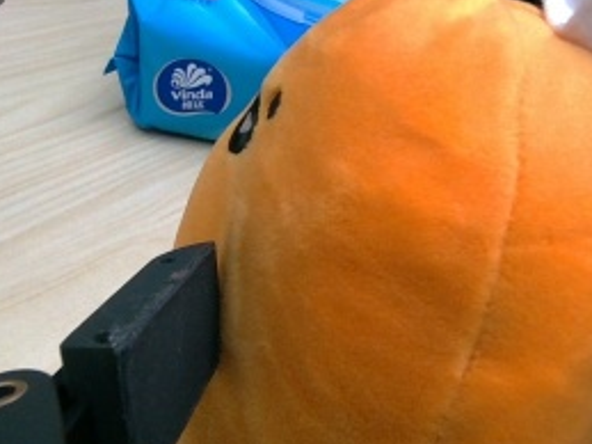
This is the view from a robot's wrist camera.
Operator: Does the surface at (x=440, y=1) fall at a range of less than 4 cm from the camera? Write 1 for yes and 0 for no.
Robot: 0
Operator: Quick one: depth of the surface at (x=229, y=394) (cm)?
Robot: 8.5 cm
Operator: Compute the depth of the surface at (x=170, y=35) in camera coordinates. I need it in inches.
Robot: 9.5 in
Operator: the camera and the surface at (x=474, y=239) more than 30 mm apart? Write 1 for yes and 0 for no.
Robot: 1
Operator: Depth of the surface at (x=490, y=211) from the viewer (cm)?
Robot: 6.4 cm
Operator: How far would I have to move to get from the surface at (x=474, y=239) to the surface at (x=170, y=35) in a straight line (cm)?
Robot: 21.3 cm
